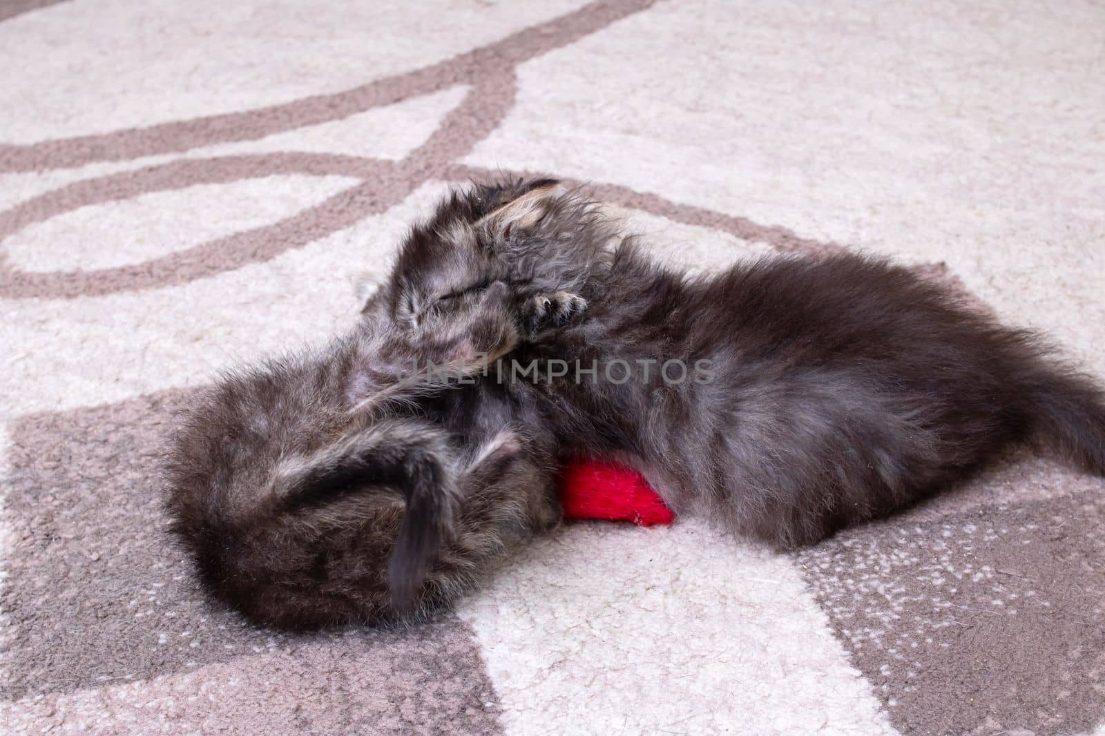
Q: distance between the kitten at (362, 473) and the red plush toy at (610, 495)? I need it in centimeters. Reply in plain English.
They're about 11.1 centimeters apart.
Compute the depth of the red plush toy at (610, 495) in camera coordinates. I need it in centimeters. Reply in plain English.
The depth is 65.7 centimeters.
